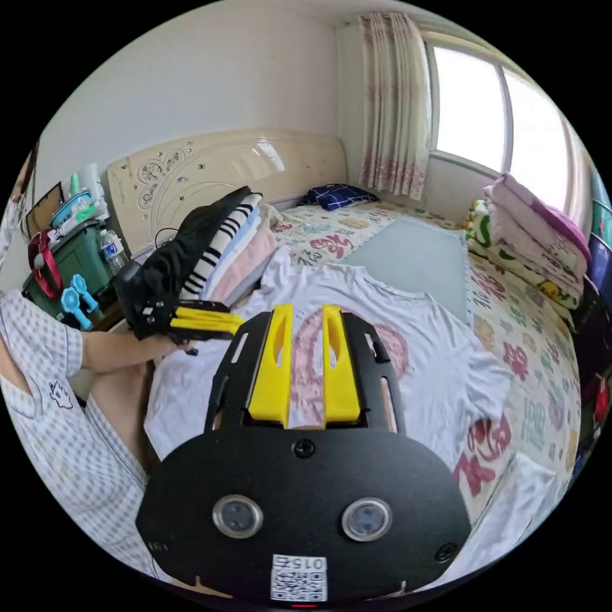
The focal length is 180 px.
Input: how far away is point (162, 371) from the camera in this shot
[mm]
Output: 419 mm.
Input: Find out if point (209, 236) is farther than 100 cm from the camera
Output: No.
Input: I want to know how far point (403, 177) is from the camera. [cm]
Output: 133.8 cm.
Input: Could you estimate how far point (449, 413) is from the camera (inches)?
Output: 11.8 in.
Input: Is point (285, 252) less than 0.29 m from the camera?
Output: No.
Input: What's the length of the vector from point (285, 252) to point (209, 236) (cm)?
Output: 36.0 cm.
